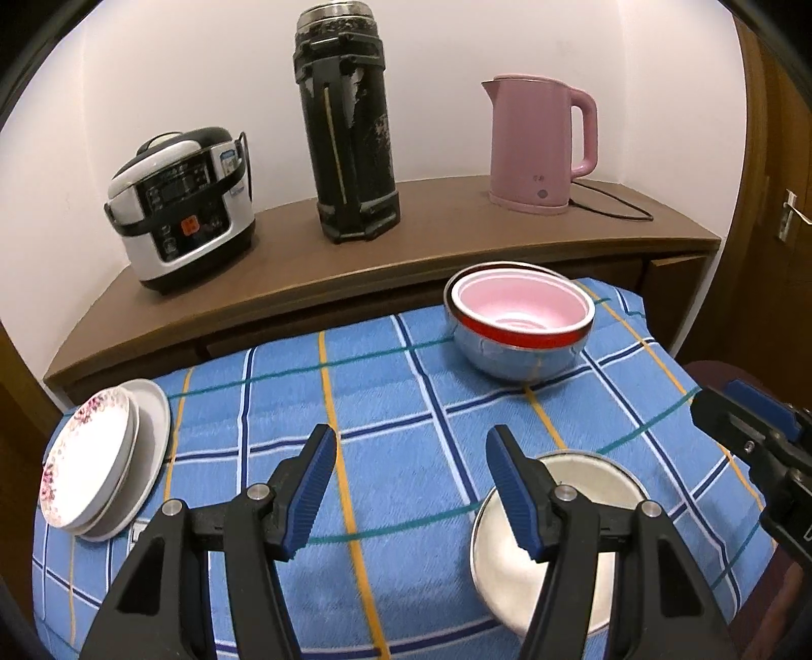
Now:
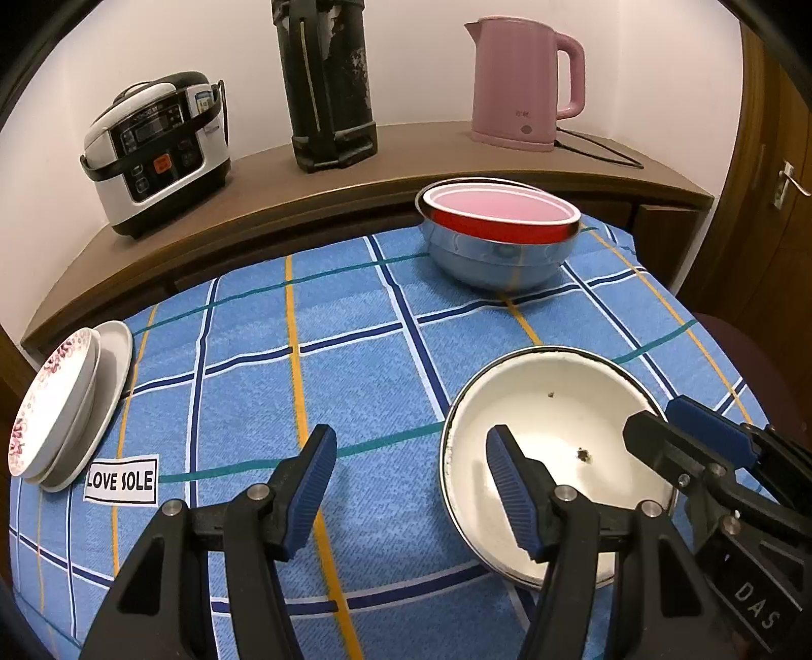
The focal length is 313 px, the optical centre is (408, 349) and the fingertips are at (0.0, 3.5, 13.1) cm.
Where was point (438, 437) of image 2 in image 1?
[465, 518]
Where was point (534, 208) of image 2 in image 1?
[552, 297]
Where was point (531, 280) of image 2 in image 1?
[549, 373]
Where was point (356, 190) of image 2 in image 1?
[383, 270]
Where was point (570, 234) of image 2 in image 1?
[584, 334]
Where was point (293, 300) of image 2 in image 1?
[329, 384]
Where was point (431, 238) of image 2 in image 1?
[455, 331]
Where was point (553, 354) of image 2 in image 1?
[563, 457]
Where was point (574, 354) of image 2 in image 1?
[580, 456]
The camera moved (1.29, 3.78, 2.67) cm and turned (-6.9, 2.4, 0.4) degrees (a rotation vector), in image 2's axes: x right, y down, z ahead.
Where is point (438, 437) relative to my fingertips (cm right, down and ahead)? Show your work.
Match in image 1: (465, 518)
Lens distortion: too large to triangulate
Estimated depth ≈ 16.1 cm
Right of the camera = (x - centre x) · depth / focal length = (438 - 408) · 16.1 / 313 = 1.5 cm
Down from the camera = (y - centre y) · depth / focal length = (437 - 349) · 16.1 / 313 = 4.5 cm
From the fingertips = (right, down, depth) - fingertips = (1.5, 4.5, 16.1) - (0.0, 3.5, 13.1) = (1.5, 1.0, 3.0) cm
Would closing now pinch that exact spot? no
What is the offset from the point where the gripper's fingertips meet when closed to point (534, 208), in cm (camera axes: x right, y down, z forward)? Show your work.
Match in image 1: (552, 297)
Lens distortion: too large to triangulate
Estimated depth ≈ 23.2 cm
Right of the camera ≈ 10.7 cm
Down from the camera ≈ -12.1 cm
From the fingertips = (right, down, depth) - fingertips = (10.7, -12.1, 23.2) - (0.0, 3.5, 13.1) = (10.7, -15.6, 10.1) cm
Would closing now pinch that exact spot? no
